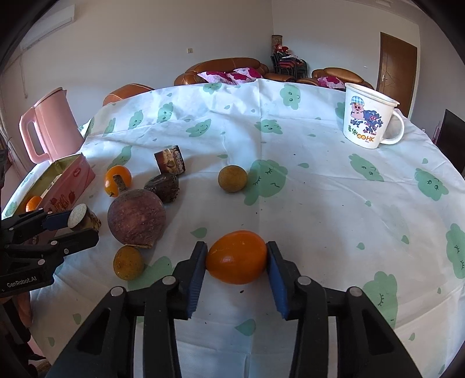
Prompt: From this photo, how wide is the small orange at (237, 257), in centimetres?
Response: My estimate is 3.5 cm.

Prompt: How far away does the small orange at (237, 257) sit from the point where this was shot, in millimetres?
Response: 97 mm or so.

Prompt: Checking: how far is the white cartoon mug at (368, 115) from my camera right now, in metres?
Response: That's 0.193 m.

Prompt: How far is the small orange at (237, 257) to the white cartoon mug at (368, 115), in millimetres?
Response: The distance is about 277 mm.

